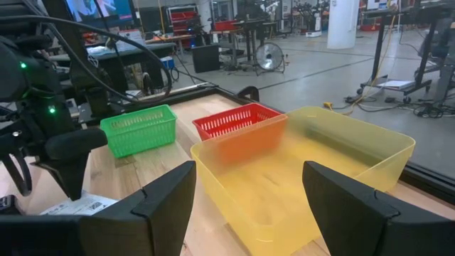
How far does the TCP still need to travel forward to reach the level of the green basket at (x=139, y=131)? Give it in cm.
33.6 cm
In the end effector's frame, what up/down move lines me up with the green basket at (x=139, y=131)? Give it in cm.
Down by 11.0 cm
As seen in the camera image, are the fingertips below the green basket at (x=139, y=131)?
Yes
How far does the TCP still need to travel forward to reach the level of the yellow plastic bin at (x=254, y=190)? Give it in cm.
19.1 cm
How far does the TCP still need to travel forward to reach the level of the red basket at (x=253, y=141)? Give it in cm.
26.8 cm
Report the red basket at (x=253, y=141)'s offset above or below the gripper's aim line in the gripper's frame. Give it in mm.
Down by 102 mm
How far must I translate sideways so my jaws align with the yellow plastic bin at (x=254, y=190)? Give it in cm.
Right by 2.8 cm
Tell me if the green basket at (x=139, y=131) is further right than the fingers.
No
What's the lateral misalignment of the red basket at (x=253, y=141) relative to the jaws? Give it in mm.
Right by 32 mm
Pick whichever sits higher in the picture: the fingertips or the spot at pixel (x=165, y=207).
The fingertips
